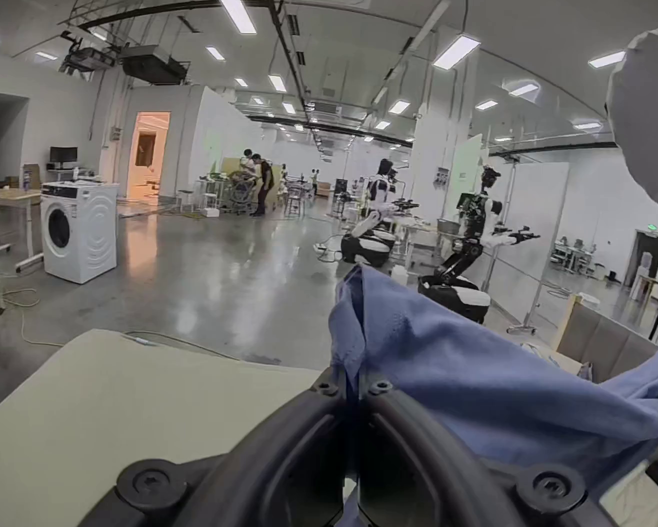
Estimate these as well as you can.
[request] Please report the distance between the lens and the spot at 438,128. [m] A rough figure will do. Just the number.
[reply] 5.21
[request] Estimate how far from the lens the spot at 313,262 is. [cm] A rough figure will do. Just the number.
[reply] 388
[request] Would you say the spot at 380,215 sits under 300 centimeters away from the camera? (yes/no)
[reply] no
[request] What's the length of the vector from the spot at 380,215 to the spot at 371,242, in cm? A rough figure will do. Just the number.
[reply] 41
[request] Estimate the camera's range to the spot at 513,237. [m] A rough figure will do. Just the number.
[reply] 2.22
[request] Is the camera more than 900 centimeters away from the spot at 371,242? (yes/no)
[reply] no
